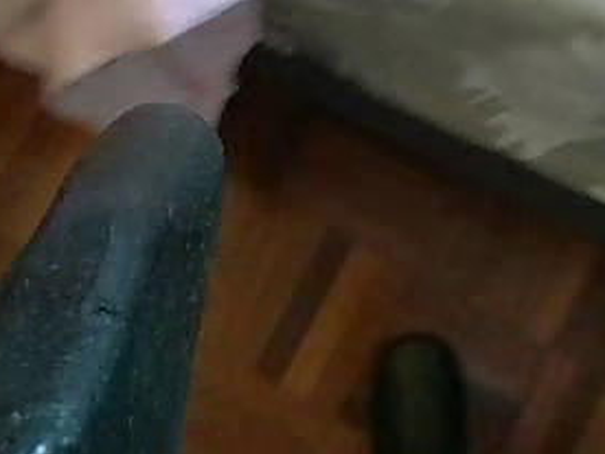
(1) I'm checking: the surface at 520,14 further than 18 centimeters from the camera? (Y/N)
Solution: Y
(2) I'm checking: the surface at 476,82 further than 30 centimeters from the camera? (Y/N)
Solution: Y
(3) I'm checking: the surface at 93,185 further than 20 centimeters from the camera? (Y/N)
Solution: N
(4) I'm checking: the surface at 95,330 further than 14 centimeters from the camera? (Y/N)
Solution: N
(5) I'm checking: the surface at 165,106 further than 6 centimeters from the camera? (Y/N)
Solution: Y
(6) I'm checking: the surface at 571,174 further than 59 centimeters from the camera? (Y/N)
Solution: N
